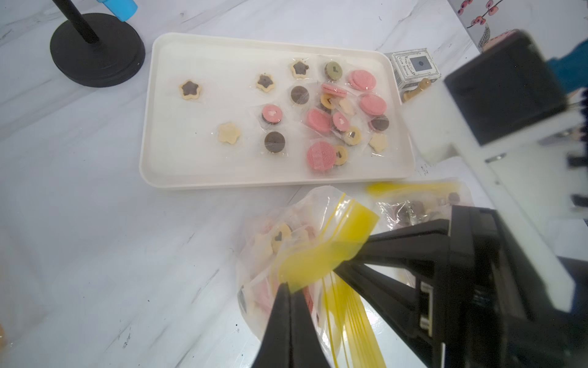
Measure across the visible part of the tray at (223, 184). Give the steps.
Real size ≈ 23.1 cm
Opposite edges: (275, 185), (287, 43)
Size in pixels = √((287 - 275)² + (185 - 43)²) = 143 px
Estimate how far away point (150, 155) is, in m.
0.273
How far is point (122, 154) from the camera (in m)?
0.272
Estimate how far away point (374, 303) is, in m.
0.130
